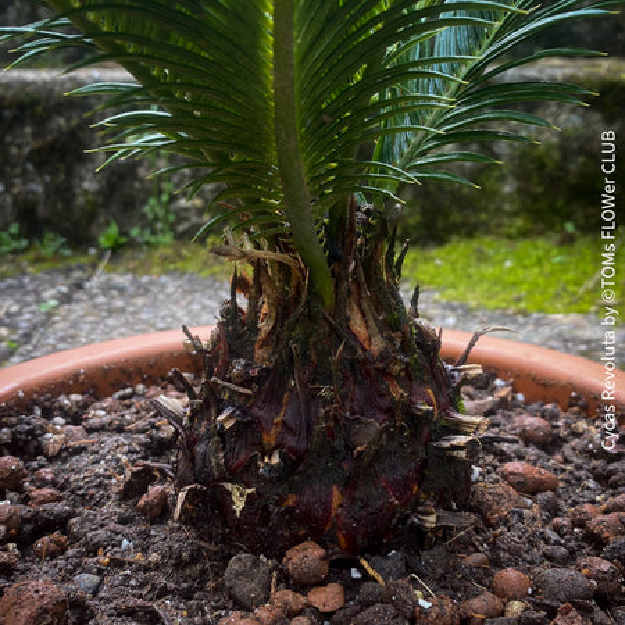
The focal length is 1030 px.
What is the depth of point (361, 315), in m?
0.338
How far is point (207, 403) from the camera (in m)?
0.347
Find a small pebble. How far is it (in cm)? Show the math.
Position in the image: (563, 585)
Opposite edges: (535, 581), (592, 589)
Apparent size = sqrt((592 - 535)^2 + (589 - 581)^2) = 58 px
True size ≈ 1.9 cm
Distance = focal length * true size / apparent size = 1030 * 1.9 / 58 = 33.7 cm
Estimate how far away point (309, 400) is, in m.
0.331
